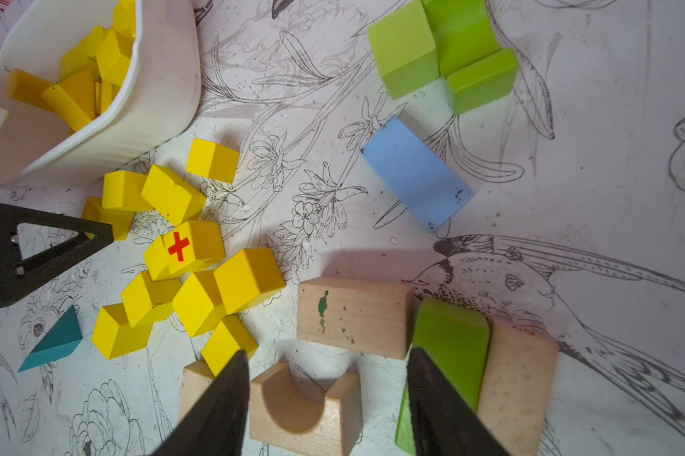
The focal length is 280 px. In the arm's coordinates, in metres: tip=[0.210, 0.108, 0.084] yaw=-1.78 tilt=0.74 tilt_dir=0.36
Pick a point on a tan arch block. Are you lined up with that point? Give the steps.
Tan arch block: pixel (302, 407)
Spot straight below the gripper: (372, 331)
Error right in the picture ≈ -0.051 m
Error up in the picture ≈ -0.053 m
Picture right, in the arm's axes = (cos(yaw), sin(yaw)) = (cos(-1.78), sin(-1.78)) = (-0.208, -0.978)
Picture up, in the arm's axes = (-sin(yaw), cos(yaw)) = (0.978, -0.208)
Move = error right × picture right + error up × picture up = -0.051 × (-0.208, -0.978) + (-0.053) × (0.978, -0.208) = (-0.041, 0.061) m
Goal = tip + move = (0.210, 0.108) + (-0.041, 0.061) = (0.169, 0.169) m
Distance to move = √((-0.041)² + 0.061²) = 0.073 m
Lined up (within 0.02 m)? 0.073 ≥ 0.02, so no
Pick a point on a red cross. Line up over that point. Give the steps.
Red cross: pixel (182, 246)
Spot straight below the gripper: (372, 331)
Error right in the picture ≈ -0.141 m
Error up in the picture ≈ 0.038 m
Picture right, in the arm's axes = (cos(yaw), sin(yaw)) = (cos(-1.78), sin(-1.78)) = (-0.208, -0.978)
Picture up, in the arm's axes = (-sin(yaw), cos(yaw)) = (0.978, -0.208)
Move = error right × picture right + error up × picture up = -0.141 × (-0.208, -0.978) + 0.038 × (0.978, -0.208) = (0.066, 0.130) m
Goal = tip + move = (0.210, 0.108) + (0.066, 0.130) = (0.276, 0.238) m
Distance to move = √(0.066² + 0.130²) = 0.146 m
Lined up before the move (within 0.02 m)? 0.146 ≥ 0.02, so no
